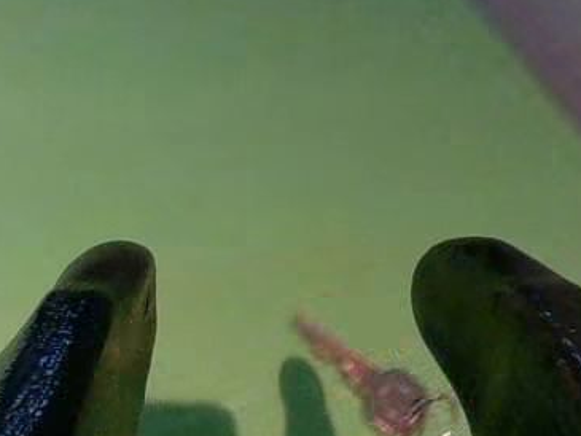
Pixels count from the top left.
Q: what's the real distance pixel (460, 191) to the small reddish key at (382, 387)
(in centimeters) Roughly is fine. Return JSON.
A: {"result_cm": 11}
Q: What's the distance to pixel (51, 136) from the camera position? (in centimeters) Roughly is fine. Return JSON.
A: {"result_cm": 22}
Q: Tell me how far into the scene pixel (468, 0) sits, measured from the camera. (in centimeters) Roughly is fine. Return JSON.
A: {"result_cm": 39}
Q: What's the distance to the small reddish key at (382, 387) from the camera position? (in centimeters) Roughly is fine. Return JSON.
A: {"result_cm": 20}
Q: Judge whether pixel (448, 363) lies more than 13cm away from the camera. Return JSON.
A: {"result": false}
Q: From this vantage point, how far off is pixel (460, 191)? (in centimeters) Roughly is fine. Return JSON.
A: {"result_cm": 28}
